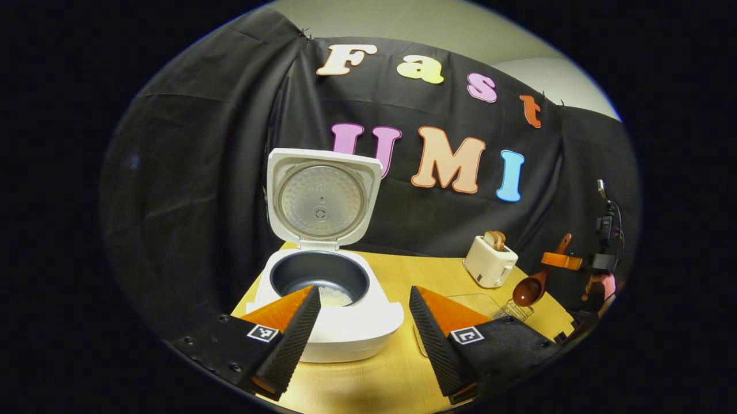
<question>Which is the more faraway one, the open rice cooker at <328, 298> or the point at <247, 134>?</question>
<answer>It would be the point at <247, 134>.</answer>
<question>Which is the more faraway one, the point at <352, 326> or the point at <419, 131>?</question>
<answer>It would be the point at <419, 131>.</answer>
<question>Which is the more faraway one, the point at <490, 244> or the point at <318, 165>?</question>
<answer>It would be the point at <490, 244>.</answer>
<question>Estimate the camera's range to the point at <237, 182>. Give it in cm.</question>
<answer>57.0 cm.</answer>
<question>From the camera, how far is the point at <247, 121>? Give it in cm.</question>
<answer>Approximately 51.6 cm.</answer>
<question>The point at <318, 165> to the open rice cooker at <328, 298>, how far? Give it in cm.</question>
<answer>Somewhere around 33.9 cm.</answer>
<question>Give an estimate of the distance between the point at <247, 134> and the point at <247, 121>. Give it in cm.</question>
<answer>Approximately 6.2 cm.</answer>
